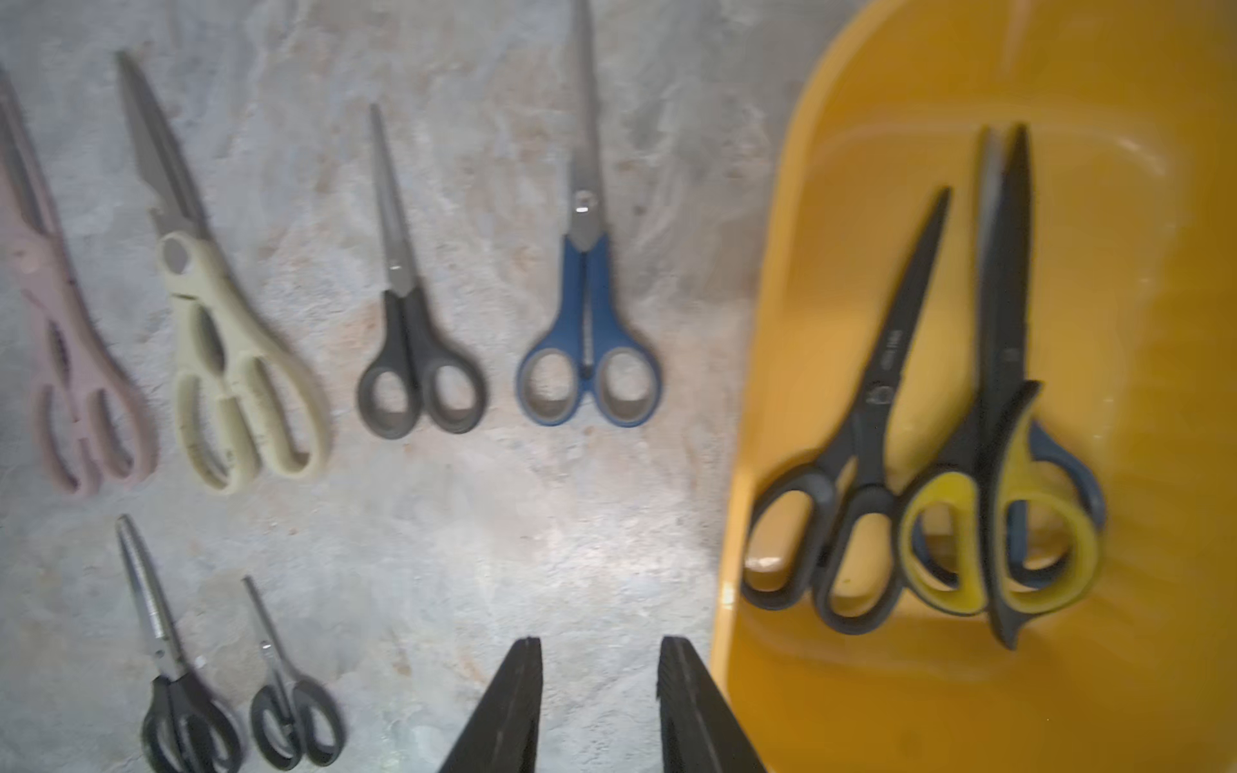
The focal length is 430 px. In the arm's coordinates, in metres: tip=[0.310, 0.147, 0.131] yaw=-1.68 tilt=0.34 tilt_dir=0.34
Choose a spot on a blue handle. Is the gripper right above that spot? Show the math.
Blue handle: pixel (1076, 469)
Spot straight below the gripper: (645, 468)
Error right in the picture ≈ 0.176 m
Error up in the picture ≈ 0.012 m
Picture right, in the arm's axes = (cos(yaw), sin(yaw)) = (cos(-1.68), sin(-1.68)) = (-0.109, -0.994)
Picture up, in the arm's axes = (-sin(yaw), cos(yaw)) = (0.994, -0.109)
Move = error right × picture right + error up × picture up = 0.176 × (-0.109, -0.994) + 0.012 × (0.994, -0.109) = (-0.007, -0.176) m
Target = tip + move = (0.310, 0.147) + (-0.007, -0.176) = (0.303, -0.029) m
Length of the move = √((-0.007)² + (-0.176)²) = 0.176 m
Lined up (within 0.02 m)? 0.176 ≥ 0.02, so no
